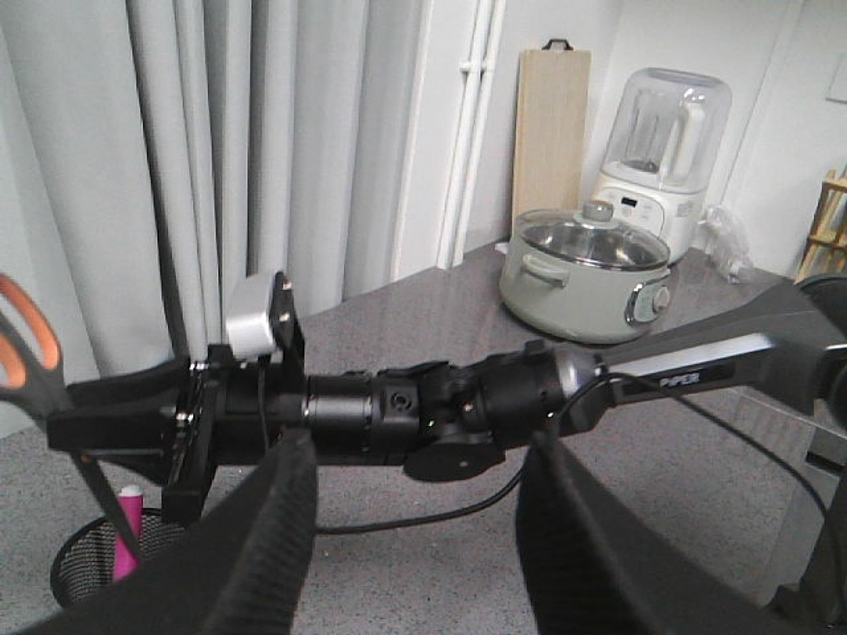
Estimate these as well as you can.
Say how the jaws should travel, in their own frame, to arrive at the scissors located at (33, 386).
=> Left 19.7 cm, down 9.2 cm and forward 20.4 cm
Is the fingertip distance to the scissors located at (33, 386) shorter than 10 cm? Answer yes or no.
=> No
